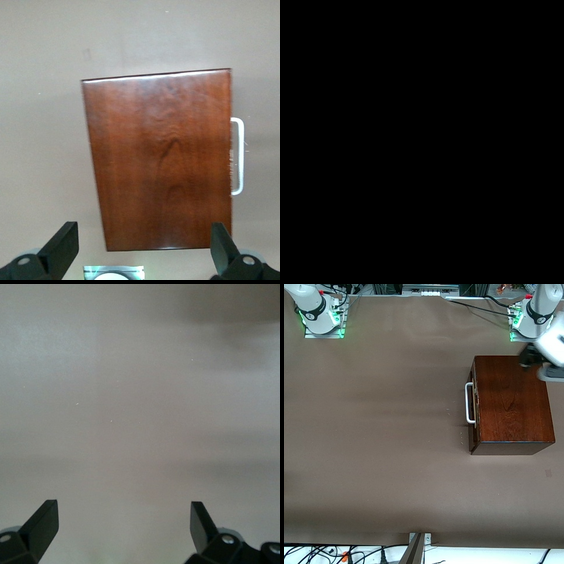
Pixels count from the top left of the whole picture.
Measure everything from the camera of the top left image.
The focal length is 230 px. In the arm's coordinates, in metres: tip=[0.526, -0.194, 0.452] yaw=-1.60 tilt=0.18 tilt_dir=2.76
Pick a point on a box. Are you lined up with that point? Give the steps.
Box: at (164, 158)
Where the gripper would land: (161, 142)
Offset right in the picture ≈ 0.004 m
Offset up in the picture ≈ -0.030 m
Picture right, in the arm's axes = (cos(yaw), sin(yaw)) = (cos(-1.60), sin(-1.60)) = (-0.029, -1.000)
Picture up, in the arm's axes = (-sin(yaw), cos(yaw)) = (1.000, -0.029)
Move = offset right × picture right + offset up × picture up = 0.004 × (-0.029, -1.000) + (-0.030) × (1.000, -0.029) = (-0.030, -0.003) m
Target = tip + move = (0.526, -0.194) + (-0.030, -0.003) = (0.496, -0.197) m
Distance to move = √((-0.030)² + (-0.003)²) = 0.030 m
Lined up (within 0.02 m)? 0.030 ≥ 0.02, so no
